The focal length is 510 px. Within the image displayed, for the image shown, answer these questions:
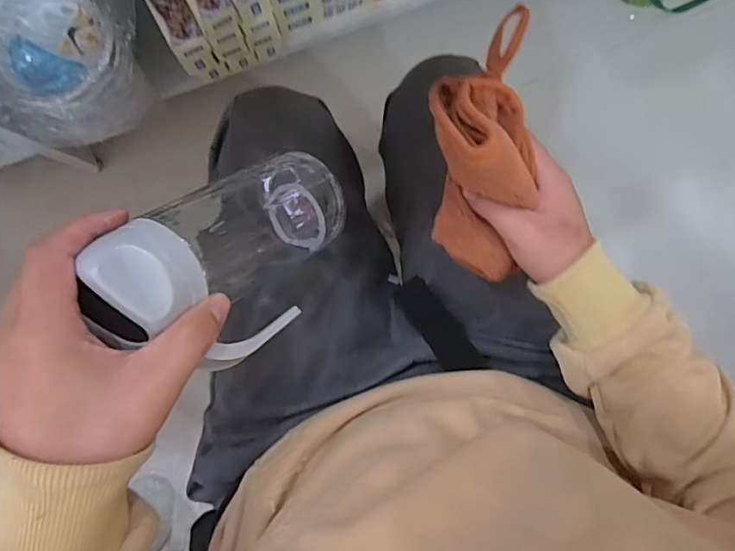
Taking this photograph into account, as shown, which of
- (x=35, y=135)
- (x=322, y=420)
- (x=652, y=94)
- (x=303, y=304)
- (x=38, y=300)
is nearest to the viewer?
(x=38, y=300)

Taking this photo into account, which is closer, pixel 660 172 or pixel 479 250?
pixel 479 250

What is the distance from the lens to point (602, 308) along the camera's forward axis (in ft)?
1.066

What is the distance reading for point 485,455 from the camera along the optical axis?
1.055ft

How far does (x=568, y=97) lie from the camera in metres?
1.002

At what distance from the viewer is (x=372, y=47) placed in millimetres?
907

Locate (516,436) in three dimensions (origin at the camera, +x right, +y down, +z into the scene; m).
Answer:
(0.100, 0.105, 0.332)

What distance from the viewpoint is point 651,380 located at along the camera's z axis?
1.066 feet

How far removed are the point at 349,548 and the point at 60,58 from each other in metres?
0.634

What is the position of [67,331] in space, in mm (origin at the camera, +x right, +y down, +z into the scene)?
(-135, 24, 245)

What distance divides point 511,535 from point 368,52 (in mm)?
848

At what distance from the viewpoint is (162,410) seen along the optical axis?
0.263m

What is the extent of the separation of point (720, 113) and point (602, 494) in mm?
1049

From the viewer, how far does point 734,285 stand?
1020mm

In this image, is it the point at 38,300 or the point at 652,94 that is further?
the point at 652,94

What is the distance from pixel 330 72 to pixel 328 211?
620mm

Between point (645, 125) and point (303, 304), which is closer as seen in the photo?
point (303, 304)

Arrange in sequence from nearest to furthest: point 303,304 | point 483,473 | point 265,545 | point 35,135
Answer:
point 483,473
point 265,545
point 303,304
point 35,135

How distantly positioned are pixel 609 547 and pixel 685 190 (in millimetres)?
1015

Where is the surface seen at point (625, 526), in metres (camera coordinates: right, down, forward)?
(0.128, 0.124, 0.247)

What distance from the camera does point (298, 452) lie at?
39.5 centimetres

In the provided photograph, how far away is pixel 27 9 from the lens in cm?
61.5

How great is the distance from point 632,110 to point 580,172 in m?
0.166
